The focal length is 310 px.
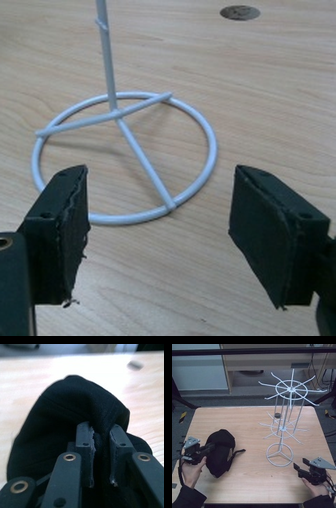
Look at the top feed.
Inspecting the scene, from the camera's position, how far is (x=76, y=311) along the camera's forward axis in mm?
148

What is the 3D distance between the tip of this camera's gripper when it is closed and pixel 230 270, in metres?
0.079

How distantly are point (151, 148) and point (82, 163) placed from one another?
5.3cm

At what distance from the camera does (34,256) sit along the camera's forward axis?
68mm

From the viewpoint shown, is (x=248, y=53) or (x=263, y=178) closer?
(x=263, y=178)

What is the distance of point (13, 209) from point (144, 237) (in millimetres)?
89

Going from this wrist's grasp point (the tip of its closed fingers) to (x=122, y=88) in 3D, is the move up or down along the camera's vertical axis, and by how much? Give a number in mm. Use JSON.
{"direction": "up", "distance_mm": 80}

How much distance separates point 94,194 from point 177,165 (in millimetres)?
60

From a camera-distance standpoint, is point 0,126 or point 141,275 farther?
point 0,126

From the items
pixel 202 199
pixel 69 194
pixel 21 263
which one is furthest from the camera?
pixel 202 199

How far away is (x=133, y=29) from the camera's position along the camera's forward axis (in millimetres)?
370

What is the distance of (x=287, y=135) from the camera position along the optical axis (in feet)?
0.778

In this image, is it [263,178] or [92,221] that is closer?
[263,178]

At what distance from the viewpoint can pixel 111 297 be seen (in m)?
0.153

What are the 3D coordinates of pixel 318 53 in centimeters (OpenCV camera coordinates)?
(14.8, -11.4, 31.9)

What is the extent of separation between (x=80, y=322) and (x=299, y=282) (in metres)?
0.111

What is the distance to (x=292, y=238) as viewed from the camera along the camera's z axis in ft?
0.241

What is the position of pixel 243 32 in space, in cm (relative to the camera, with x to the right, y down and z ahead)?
(8.4, -15.4, 35.7)

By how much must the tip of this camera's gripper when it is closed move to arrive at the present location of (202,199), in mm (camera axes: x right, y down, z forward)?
(25, 13, 83)

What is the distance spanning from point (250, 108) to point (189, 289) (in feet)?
0.527

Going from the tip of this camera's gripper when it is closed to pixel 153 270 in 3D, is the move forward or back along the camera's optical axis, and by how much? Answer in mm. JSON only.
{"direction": "forward", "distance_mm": 51}

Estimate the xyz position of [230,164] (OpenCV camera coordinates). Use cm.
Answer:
(4.2, -0.2, 21.6)

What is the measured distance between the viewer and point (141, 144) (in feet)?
0.755

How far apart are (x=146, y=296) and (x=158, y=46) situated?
10.65 inches

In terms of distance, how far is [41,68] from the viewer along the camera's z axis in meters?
0.312

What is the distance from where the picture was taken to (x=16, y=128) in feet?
0.803

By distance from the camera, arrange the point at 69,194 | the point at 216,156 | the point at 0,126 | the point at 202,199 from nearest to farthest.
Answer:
the point at 69,194 → the point at 202,199 → the point at 216,156 → the point at 0,126
